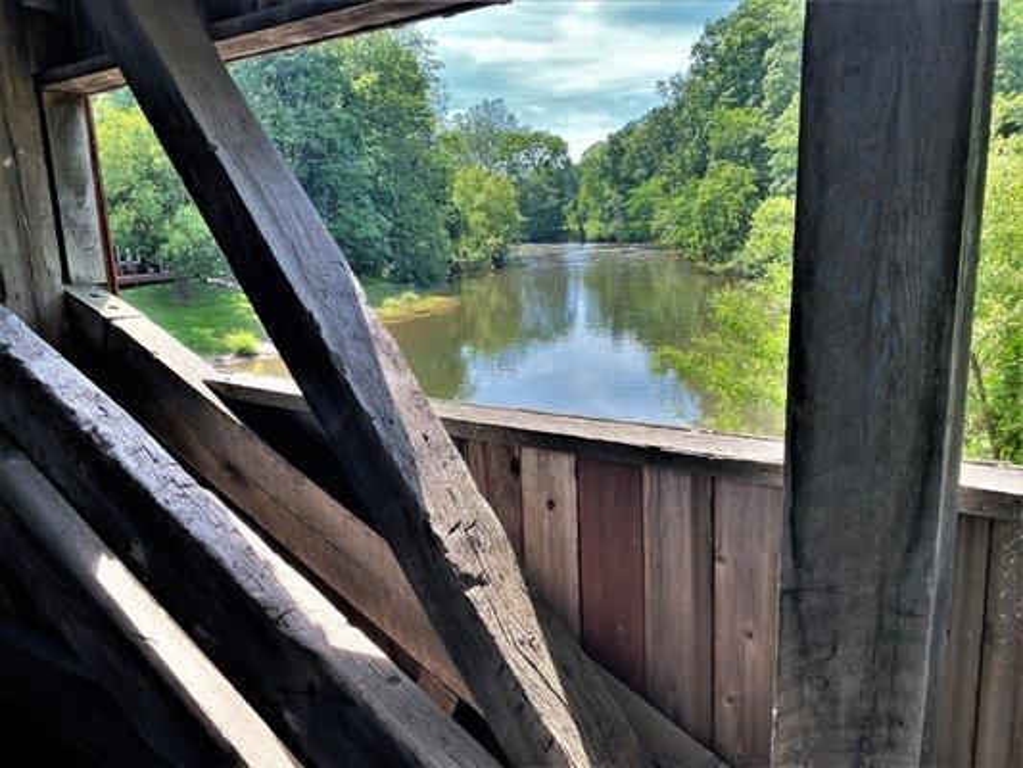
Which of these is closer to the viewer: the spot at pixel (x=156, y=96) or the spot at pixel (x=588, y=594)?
The spot at pixel (x=156, y=96)
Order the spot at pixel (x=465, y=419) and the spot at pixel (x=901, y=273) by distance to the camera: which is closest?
The spot at pixel (x=901, y=273)
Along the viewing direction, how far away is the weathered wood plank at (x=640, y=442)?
2.81 m
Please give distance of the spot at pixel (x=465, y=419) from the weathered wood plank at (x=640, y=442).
0.59 m
